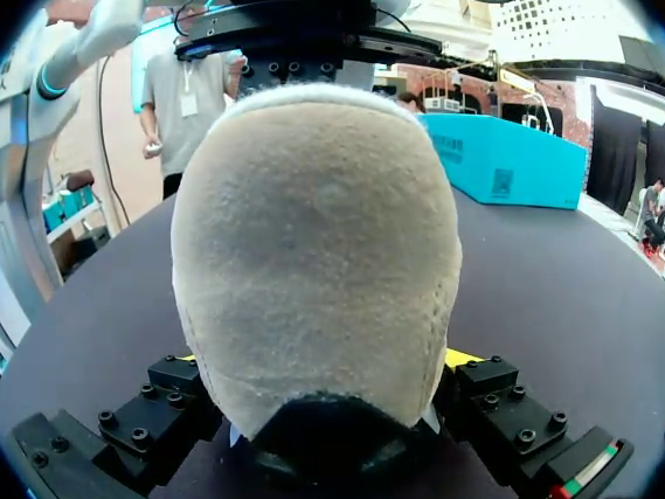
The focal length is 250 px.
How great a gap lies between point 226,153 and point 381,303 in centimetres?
4.5

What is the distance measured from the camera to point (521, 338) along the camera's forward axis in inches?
4.66

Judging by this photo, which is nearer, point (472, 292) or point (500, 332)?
point (500, 332)

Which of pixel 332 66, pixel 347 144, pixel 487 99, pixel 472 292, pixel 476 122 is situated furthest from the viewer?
pixel 487 99

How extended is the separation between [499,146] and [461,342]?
1.039ft

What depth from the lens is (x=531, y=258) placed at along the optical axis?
0.20 metres

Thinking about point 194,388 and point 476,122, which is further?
point 476,122

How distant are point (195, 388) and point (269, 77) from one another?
126mm

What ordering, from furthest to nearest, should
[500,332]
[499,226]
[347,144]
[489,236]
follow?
[499,226]
[489,236]
[500,332]
[347,144]

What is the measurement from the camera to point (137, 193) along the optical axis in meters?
1.89

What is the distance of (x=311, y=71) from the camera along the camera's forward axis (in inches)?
3.37

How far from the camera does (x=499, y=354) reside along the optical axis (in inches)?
4.43

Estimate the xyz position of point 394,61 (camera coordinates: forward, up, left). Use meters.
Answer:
(0.099, 0.099, -0.032)

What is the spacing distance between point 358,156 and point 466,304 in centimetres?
15.3

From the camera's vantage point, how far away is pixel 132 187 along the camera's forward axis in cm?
182.9

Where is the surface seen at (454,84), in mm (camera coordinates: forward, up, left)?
(4341, 3931, -2849)

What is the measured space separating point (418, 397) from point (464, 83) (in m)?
6.59

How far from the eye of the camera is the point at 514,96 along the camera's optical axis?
3.78m

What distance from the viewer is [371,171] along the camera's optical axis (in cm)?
4.6

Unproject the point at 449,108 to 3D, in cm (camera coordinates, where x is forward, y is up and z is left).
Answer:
(431.9, 312.8, -254.4)

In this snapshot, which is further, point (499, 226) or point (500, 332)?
point (499, 226)

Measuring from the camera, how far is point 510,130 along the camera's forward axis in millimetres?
269

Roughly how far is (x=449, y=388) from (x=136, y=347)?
0.20 meters
